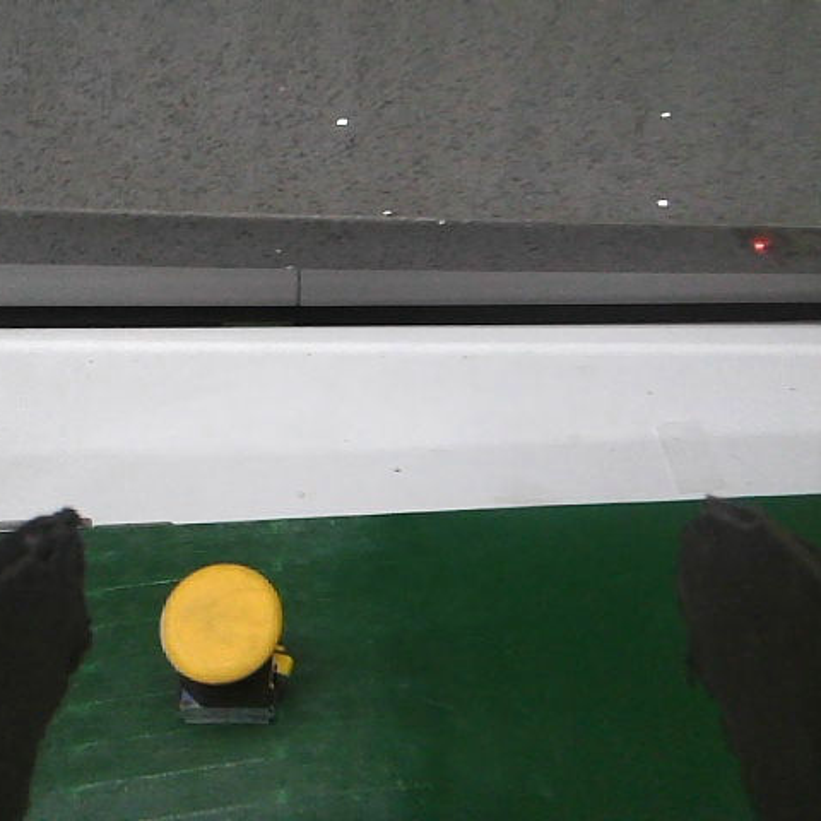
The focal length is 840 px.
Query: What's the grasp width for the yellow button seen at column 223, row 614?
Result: 3.6 cm
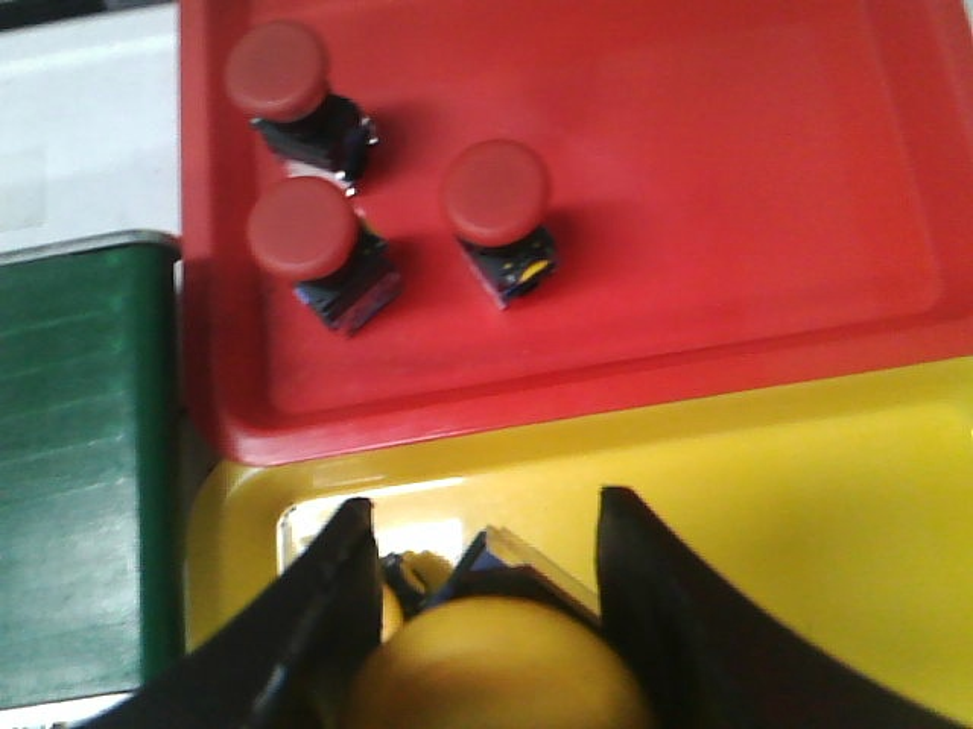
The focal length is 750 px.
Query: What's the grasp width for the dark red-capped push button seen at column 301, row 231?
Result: 3.7 cm
